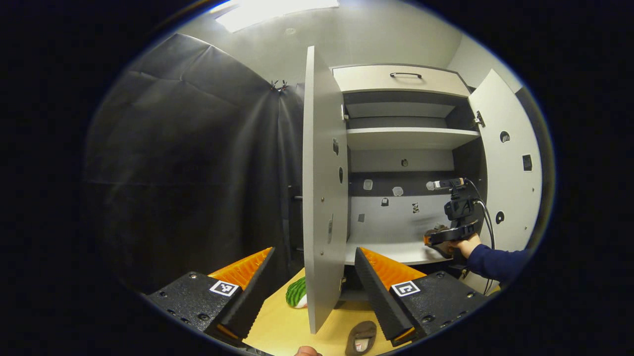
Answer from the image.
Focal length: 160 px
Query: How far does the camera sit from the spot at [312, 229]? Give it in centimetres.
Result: 18.6
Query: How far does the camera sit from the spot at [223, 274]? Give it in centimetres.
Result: 8.2
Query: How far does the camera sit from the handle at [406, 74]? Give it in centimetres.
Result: 34.2
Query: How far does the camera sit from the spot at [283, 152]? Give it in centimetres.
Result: 86.2
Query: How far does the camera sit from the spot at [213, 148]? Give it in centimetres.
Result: 59.7
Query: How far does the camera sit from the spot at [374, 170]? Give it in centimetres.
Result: 61.1
